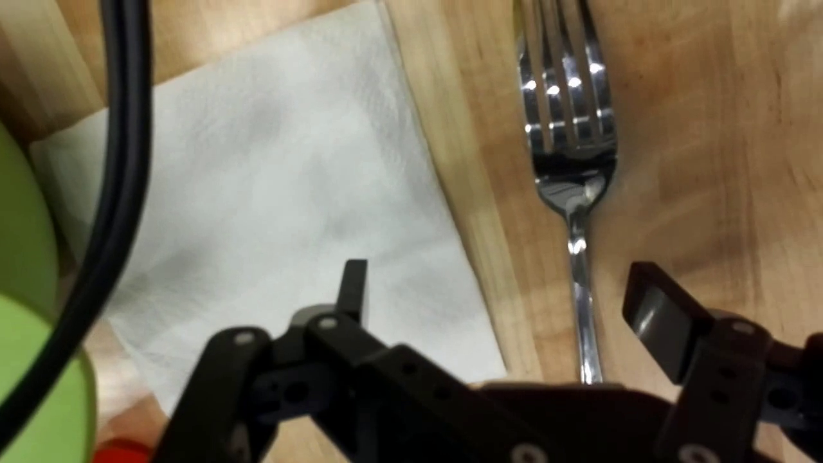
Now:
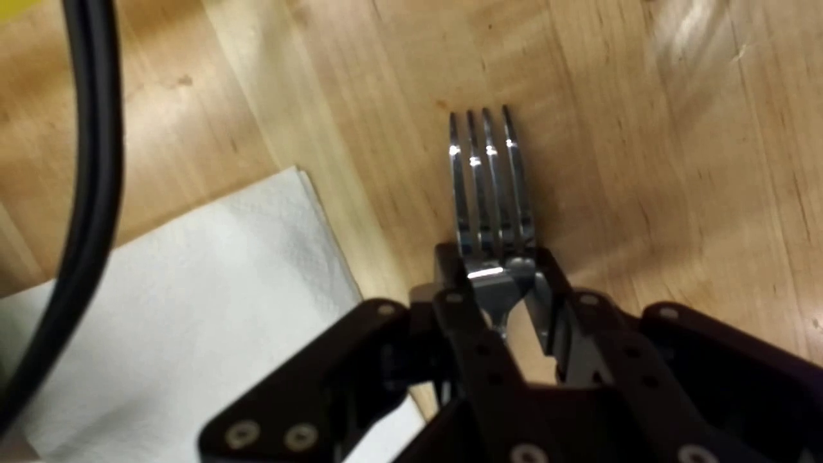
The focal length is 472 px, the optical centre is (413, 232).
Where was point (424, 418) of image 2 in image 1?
[484, 296]
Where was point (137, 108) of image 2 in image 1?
out of view
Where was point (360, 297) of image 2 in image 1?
[429, 154]
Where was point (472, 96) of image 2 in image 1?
out of view
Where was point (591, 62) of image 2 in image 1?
out of view
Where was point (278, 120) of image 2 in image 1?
out of view
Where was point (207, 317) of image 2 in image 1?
[266, 163]
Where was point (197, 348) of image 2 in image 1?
[254, 197]
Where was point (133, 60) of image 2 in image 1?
out of view
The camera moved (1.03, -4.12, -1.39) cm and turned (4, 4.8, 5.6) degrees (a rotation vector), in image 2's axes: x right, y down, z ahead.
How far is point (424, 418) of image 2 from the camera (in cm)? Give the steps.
In image 1: (484, 296)
Lens distortion: small
Without the rotation = (484, 296) rotated by (-4, -4.8, -5.6) degrees = (452, 324)
Disparity in y = 324 - 418 = -94 px
Pixels from centre = 324 - 232 = 92 px
Depth = (focal length × move down - pixels from centre × move ahead) / disparity = (472 × (-4.12) - 92 × (-1.39)) / (-94) = (-1944.64 - (-127.88)) / (-94) = -1816.76 / (-94) = 19.3 cm
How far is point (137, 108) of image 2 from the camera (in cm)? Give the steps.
In image 1: out of view, so can't triangulate
Depth ≈ 16.9 cm
